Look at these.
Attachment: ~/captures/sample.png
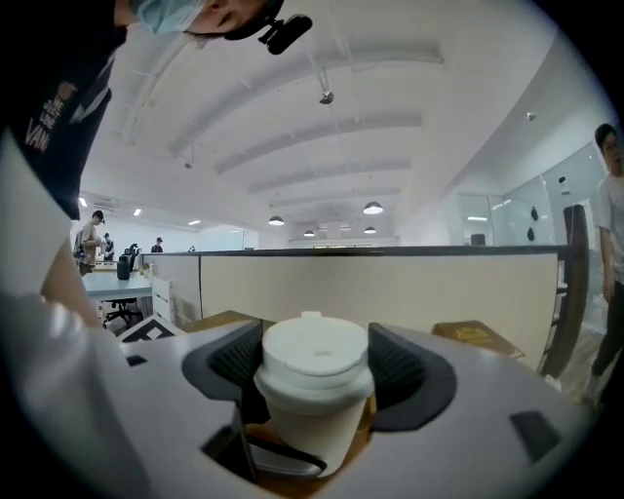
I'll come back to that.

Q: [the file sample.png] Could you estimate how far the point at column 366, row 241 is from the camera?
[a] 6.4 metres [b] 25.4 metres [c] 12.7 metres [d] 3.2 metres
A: a
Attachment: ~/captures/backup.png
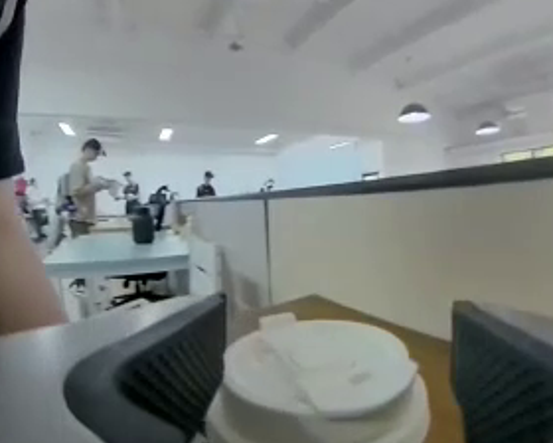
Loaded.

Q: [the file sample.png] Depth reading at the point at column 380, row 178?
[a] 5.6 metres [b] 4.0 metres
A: b
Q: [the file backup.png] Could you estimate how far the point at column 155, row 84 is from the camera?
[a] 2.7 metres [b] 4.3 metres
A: b
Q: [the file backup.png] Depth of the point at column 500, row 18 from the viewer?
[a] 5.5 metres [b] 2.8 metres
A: b
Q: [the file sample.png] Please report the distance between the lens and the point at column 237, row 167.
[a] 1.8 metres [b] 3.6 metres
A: b
